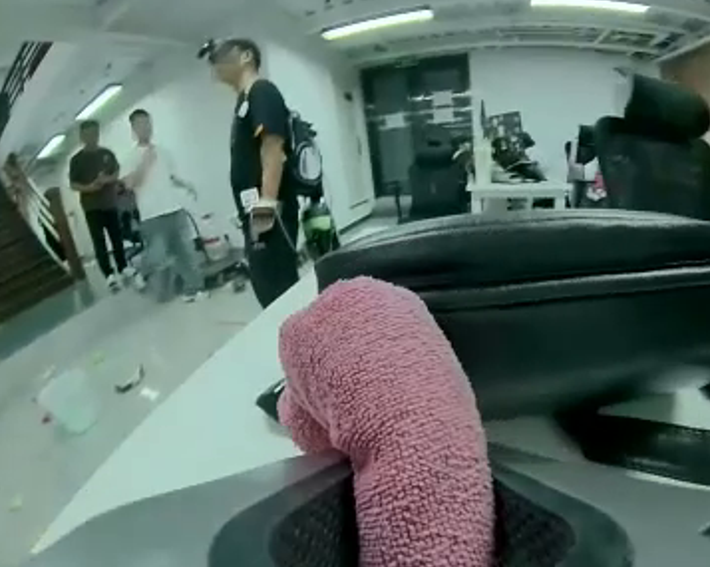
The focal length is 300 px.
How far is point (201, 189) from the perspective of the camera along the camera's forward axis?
346.1cm

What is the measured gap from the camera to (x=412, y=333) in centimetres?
9.1

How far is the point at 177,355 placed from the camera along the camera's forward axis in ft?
6.568

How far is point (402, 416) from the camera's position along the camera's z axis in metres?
0.076

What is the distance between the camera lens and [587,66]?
119.45 inches

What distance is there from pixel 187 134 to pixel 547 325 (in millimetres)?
4164

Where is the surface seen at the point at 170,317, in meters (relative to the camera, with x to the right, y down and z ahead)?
(-1.663, 0.287, 2.560)

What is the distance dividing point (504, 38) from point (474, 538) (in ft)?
16.694

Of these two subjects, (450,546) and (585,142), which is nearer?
(450,546)

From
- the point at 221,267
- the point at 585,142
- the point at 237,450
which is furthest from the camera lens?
the point at 221,267

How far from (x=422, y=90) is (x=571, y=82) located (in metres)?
2.247

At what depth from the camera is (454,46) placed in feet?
11.394

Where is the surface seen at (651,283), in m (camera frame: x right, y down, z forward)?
(0.124, -0.001, 0.091)

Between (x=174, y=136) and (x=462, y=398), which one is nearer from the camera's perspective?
(x=462, y=398)

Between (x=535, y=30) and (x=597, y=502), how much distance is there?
16.879 feet

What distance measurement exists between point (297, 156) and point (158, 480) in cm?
127.3

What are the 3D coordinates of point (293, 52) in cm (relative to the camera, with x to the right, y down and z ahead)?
(-78.8, -261.8, 301.4)

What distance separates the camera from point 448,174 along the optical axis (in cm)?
251.8

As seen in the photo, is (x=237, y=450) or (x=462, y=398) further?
(x=237, y=450)

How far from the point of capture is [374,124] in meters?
4.521

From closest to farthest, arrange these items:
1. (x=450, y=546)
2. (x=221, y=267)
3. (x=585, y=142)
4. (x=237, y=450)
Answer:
1. (x=450, y=546)
2. (x=237, y=450)
3. (x=585, y=142)
4. (x=221, y=267)

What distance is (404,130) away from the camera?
440.6 centimetres

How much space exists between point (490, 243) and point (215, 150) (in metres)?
3.810
